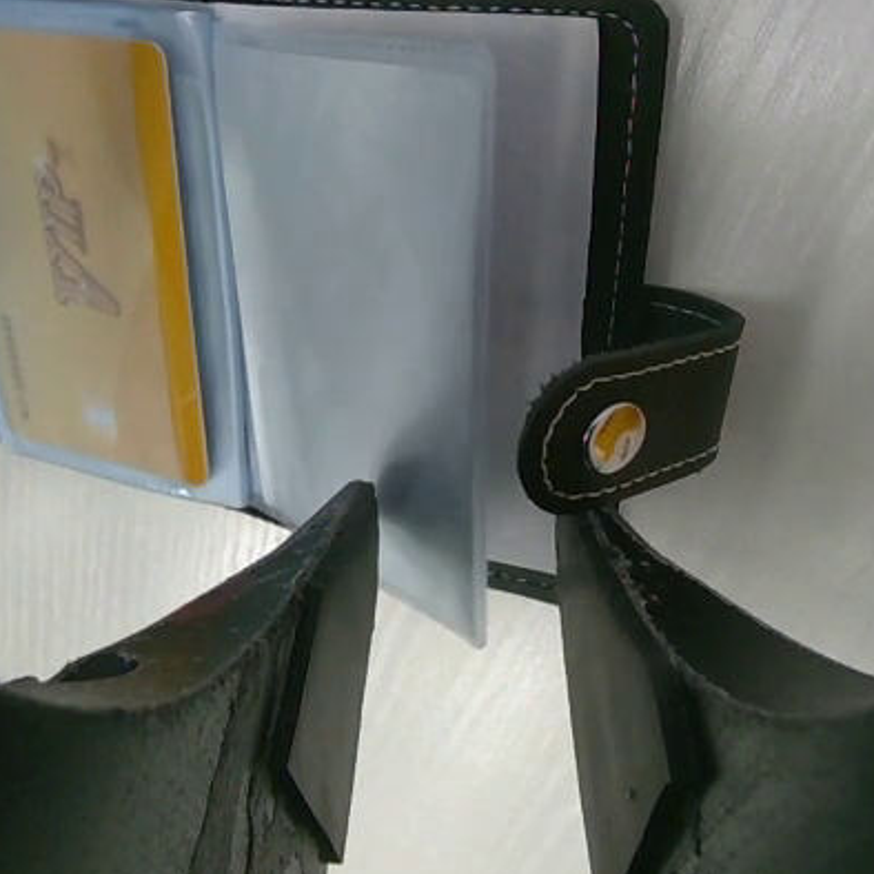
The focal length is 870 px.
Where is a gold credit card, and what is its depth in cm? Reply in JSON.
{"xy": [58, 123], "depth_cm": 15.5}
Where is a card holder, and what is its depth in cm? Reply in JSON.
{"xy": [413, 167], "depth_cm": 13.1}
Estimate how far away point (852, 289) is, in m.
0.123
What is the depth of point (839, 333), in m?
0.126
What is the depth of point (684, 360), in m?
0.118
